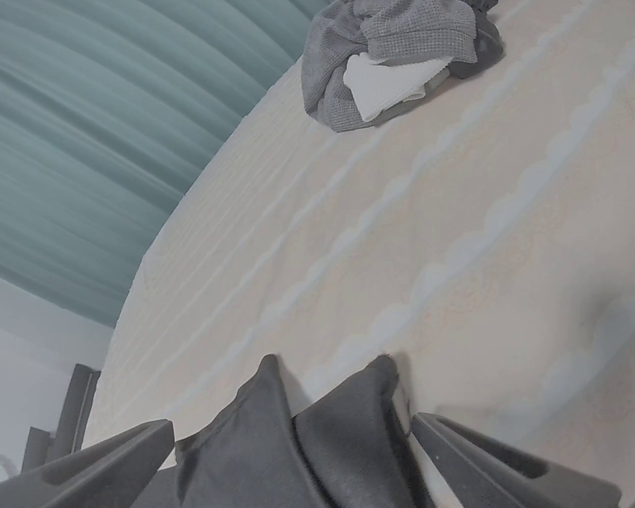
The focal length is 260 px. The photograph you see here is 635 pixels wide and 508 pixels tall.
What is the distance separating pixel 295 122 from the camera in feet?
1.480

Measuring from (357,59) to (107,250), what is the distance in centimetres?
202.0

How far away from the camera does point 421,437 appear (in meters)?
0.079

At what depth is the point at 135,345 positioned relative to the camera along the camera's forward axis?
0.524 meters

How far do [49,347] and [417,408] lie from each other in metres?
2.681

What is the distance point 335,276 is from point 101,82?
1.628 m

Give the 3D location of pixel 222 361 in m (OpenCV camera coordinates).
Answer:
(-0.090, 0.102, 0.226)

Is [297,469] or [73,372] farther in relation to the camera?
[73,372]

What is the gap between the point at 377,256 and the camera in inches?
6.61

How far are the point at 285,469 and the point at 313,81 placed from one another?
38.2cm

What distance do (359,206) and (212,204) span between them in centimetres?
47.6

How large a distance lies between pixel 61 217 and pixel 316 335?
207.5 centimetres

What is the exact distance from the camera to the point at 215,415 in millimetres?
189

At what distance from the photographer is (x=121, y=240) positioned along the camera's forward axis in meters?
1.531

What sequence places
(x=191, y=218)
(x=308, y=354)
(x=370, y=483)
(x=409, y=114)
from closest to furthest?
(x=370, y=483)
(x=308, y=354)
(x=409, y=114)
(x=191, y=218)

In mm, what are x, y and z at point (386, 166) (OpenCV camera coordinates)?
(56, -71, 208)

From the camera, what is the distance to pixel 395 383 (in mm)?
112

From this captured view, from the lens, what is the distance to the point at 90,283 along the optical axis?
164.5 cm

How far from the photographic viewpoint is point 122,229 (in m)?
1.490

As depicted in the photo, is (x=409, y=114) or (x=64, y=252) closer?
(x=409, y=114)

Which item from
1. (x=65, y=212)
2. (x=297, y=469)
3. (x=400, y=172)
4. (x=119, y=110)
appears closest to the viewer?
(x=297, y=469)

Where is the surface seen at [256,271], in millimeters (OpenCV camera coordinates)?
(-63, 18, 265)

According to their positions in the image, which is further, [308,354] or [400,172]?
[400,172]
